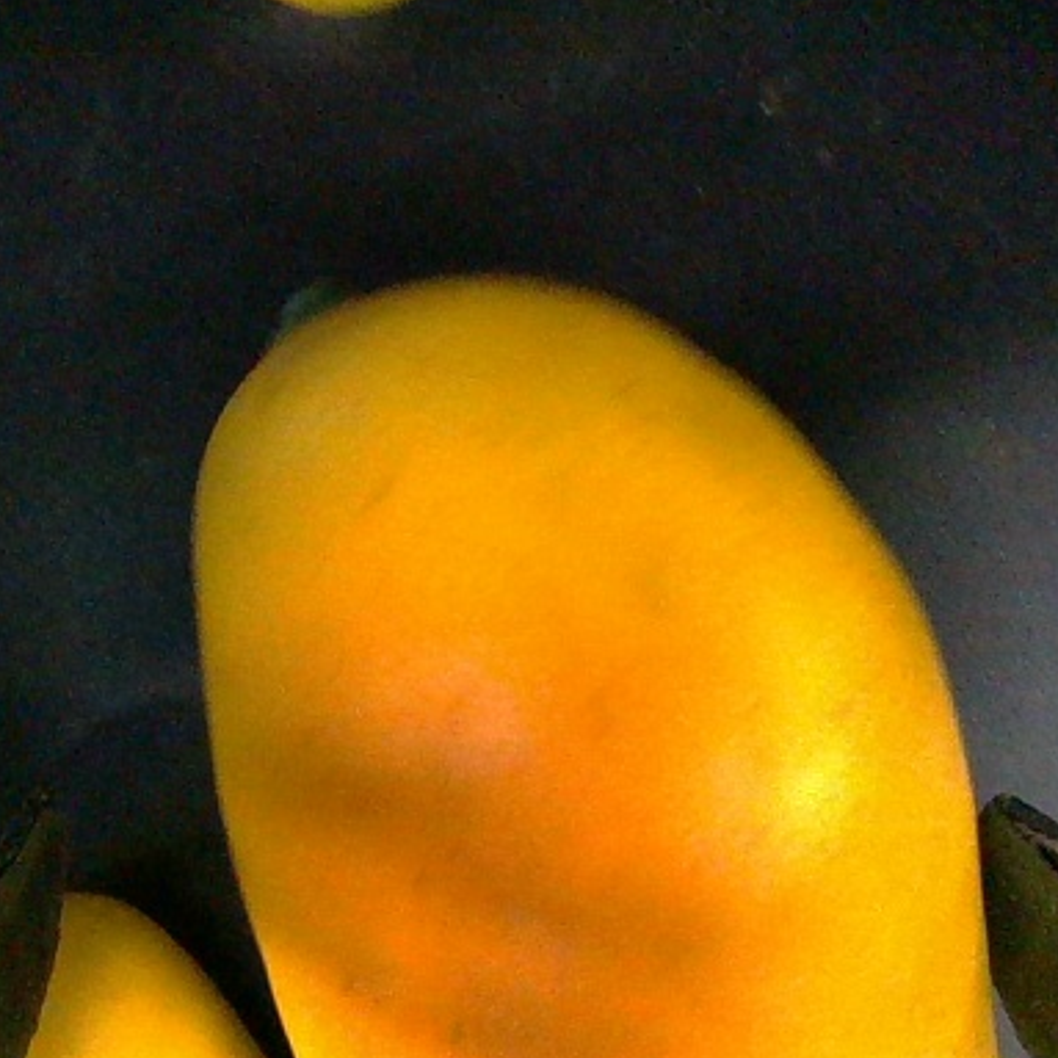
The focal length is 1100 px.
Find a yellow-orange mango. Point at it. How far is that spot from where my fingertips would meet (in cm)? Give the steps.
Where the fingertips would meet: at (512, 829), depth ≈ 10.0 cm
Yellow-orange mango: at (592, 794), depth ≈ 7.4 cm
Forward = object depth - fingertip depth = 7.4 - 10.0 = -2.6 cm
Right of the fingertips ≈ 0.3 cm
Down from the fingertips ≈ -0.8 cm
Distance = √(forward² + right² + down²) = √((-2.6)² + 0.3² + (-0.8)²) = 2.7 cm
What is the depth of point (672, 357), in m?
0.082
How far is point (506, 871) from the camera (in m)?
0.076
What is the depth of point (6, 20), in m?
0.141
